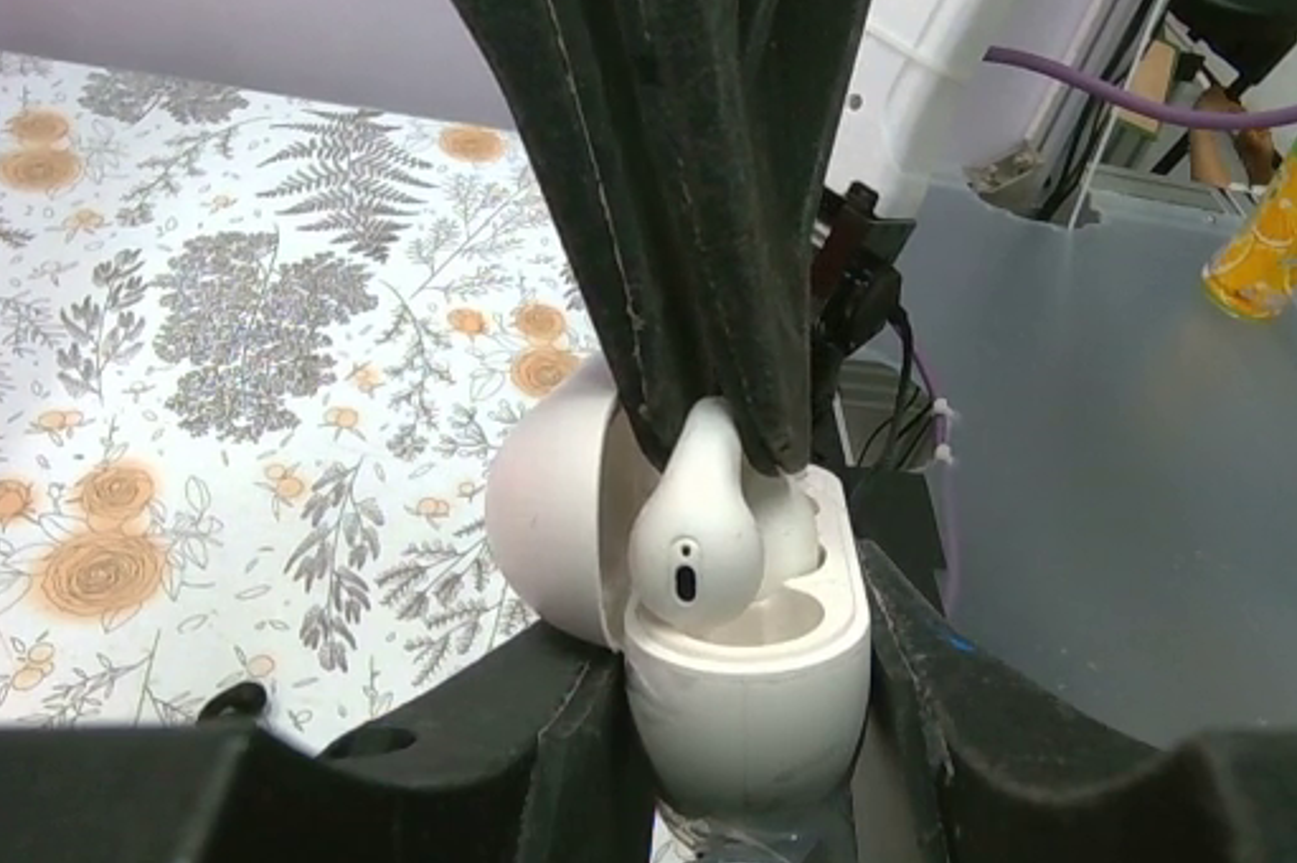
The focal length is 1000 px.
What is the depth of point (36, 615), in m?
0.374
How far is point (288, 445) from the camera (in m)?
0.455
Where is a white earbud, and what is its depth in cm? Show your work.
Location: (696, 564)
Edges: (632, 530), (746, 504)
Size in the image = sqrt((746 - 632)**2 + (530 - 504)**2) = 117 px
Real size ~ 1.1 cm
Depth = focal length * real size / size in the image = 1000 * 1.1 / 117 = 9.4 cm
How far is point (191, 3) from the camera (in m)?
0.630
